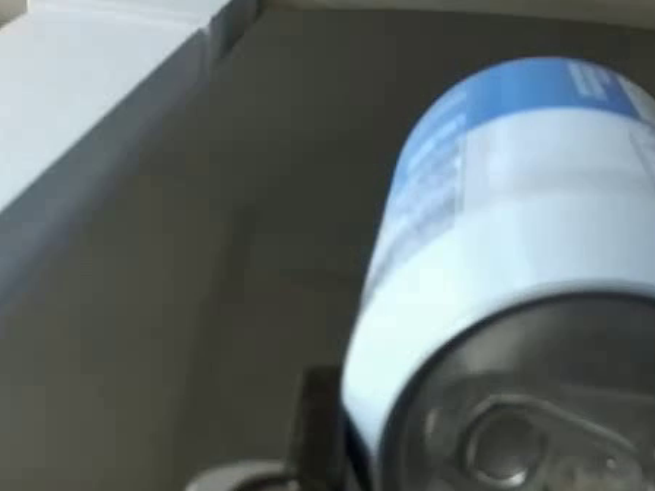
farther from lens, point (x=224, y=273) or point (x=531, y=366): Point (x=224, y=273).
farther object (point (x=116, y=387) | point (x=263, y=263)): Point (x=263, y=263).
point (x=136, y=364) z-depth: 23.6 inches.
line length point (x=116, y=387) to point (x=263, y=263): 6.6 inches.
far object point (x=34, y=174) vs point (x=263, y=104): Point (x=263, y=104).
point-to-point distance point (x=263, y=104)–point (x=531, y=366): 35.3 inches.
true distance point (x=224, y=273) to point (x=136, y=364): 4.7 inches.
